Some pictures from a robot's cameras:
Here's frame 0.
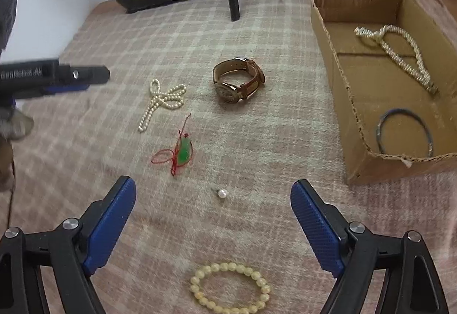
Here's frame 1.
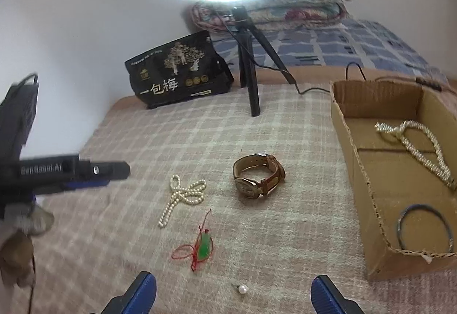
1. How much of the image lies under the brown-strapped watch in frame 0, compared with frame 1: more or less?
more
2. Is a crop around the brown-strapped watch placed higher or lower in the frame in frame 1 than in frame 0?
lower
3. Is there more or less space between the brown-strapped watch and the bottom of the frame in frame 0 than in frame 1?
more
